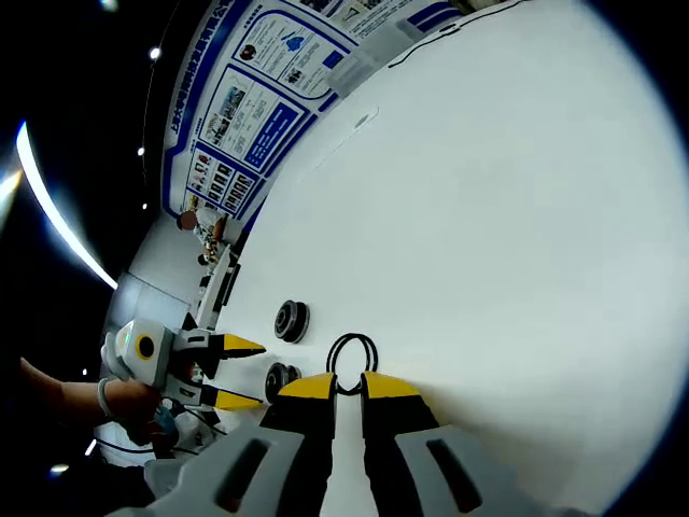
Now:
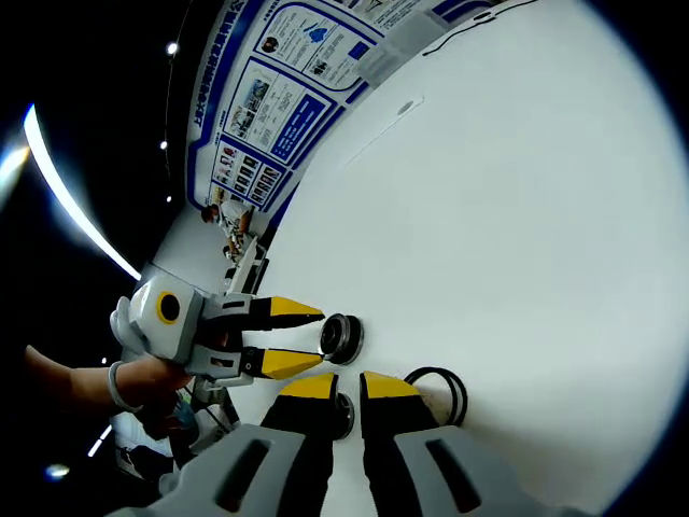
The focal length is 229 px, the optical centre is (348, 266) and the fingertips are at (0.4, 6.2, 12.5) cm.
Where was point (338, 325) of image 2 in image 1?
[288, 309]
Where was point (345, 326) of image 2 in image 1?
[293, 310]
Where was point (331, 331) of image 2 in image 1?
[282, 314]
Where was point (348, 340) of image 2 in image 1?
[295, 320]
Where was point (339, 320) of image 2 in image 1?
[289, 305]
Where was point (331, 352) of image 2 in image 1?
[282, 331]
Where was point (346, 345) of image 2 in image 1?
[293, 324]
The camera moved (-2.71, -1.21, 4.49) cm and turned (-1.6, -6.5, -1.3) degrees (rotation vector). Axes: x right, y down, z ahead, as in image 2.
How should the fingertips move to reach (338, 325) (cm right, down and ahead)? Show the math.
Match in image 1: (288, 309)
Lens distortion: small
Corrected for the turn = (288, 309) rotated by (1.6, 6.5, 1.3) degrees = (314, 300)
Parallax in y = 300 - 325 = -25 px
Pixels from centre = 300 - 266 = 34 px
Depth = (focal length * move down - pixels from centre * move ahead) / parallax = (229 * (-1.21) - 34 * 4.49) / (-25) = (-277.09 - 152.66) / (-25) = -429.75 / (-25) = 17.2 cm
Right of the camera ≈ -0.8 cm
Down from the camera ≈ 4.6 cm
From the fingertips = (right, down, depth) - fingertips = (-0.8, 4.6, 17.2) - (0.4, 6.2, 12.5) = (-1.2, -1.6, 4.7) cm
Would the fingertips close on that exact spot? no
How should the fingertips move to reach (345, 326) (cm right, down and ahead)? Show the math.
Match in image 1: (293, 310)
Lens distortion: too large to triangulate
Depth by eye ≈ 17.2 cm
Right of the camera ≈ -0.3 cm
Down from the camera ≈ 4.7 cm
From the fingertips = (right, down, depth) - fingertips = (-0.3, 4.7, 17.2) - (0.4, 6.2, 12.5) = (-0.7, -1.5, 4.7) cm
Would the fingertips close on that exact spot? no
